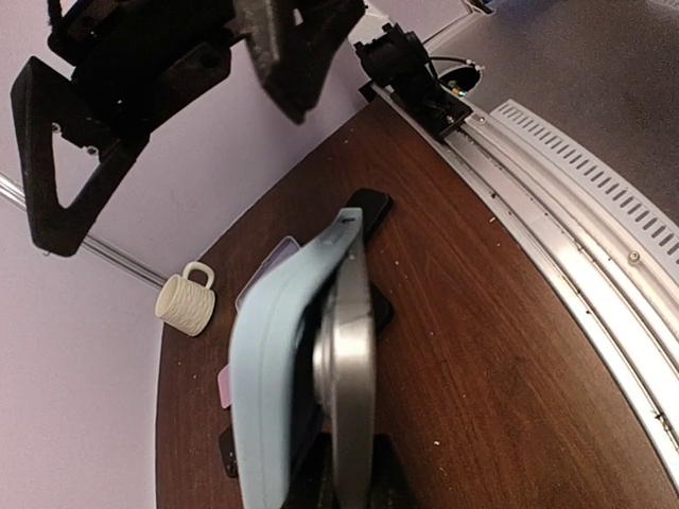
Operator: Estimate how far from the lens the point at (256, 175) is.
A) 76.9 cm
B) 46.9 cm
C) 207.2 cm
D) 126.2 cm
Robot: A)
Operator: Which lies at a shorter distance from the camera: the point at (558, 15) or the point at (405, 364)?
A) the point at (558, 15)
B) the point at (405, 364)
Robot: B)
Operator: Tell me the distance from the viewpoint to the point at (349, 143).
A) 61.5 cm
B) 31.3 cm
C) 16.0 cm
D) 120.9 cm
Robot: A)
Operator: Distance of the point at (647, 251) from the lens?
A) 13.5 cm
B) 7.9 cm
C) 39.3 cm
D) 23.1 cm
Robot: D)
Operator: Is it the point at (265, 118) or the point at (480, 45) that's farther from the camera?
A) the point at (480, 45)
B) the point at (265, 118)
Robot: B)
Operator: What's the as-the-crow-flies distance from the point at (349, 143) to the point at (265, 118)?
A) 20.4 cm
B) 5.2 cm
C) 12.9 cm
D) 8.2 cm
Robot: A)
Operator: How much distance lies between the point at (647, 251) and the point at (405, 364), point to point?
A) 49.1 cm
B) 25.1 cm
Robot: B)
